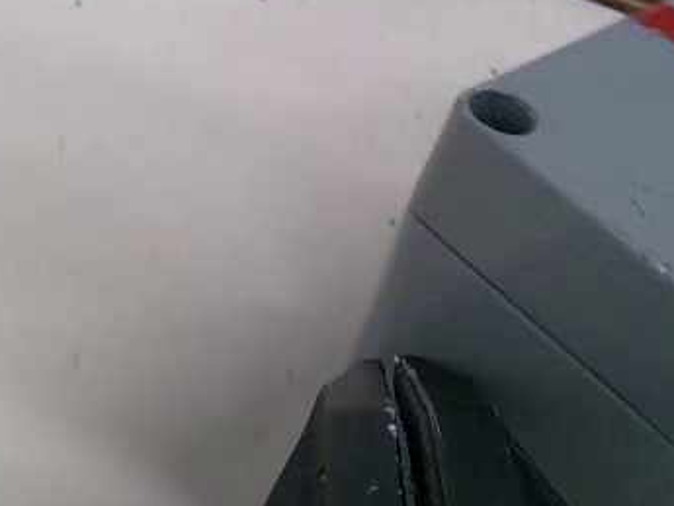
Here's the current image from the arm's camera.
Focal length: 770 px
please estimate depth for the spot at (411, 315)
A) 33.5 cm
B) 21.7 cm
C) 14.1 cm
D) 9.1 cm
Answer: D
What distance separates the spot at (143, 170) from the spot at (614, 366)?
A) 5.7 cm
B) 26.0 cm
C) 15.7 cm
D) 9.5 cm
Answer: D
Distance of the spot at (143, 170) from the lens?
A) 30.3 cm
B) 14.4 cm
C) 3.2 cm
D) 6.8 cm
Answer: B
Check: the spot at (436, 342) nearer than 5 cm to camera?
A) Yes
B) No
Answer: B
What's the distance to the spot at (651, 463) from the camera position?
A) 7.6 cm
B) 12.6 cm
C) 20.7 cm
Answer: A
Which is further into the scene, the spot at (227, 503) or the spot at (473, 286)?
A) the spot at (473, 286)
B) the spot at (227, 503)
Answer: B
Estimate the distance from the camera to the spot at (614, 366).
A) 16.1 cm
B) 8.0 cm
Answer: B
